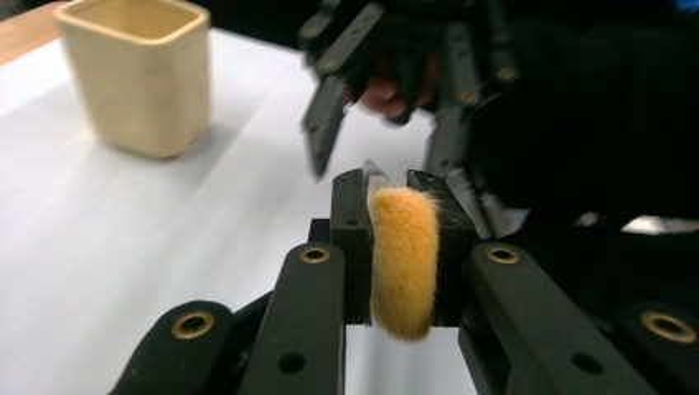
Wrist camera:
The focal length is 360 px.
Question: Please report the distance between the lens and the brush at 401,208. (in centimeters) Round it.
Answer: About 8 cm.

